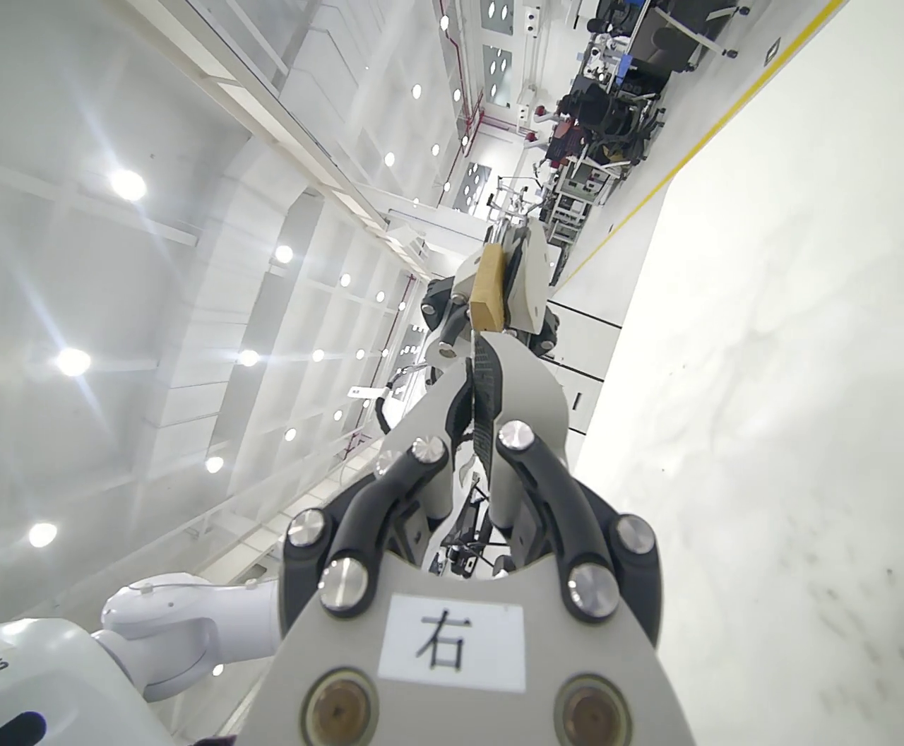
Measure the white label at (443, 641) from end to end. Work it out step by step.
Physical size ≈ 2.2 cm
Endpoints: (384, 636), (524, 649)
Size in pixels = sqrt((524 - 384)^2 + (649 - 636)^2) = 141 px
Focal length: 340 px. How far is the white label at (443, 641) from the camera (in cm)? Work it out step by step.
Distance from the camera = focal length * physical size / size in pixels = 340 * 2.2 / 141 = 5.3 cm
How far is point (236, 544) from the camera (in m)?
4.594
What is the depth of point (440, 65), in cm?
557.2
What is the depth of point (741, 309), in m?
0.291
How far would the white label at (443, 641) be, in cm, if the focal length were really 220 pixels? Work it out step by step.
Distance from the camera = focal length * physical size / size in pixels = 220 * 2.2 / 141 = 3.4 cm
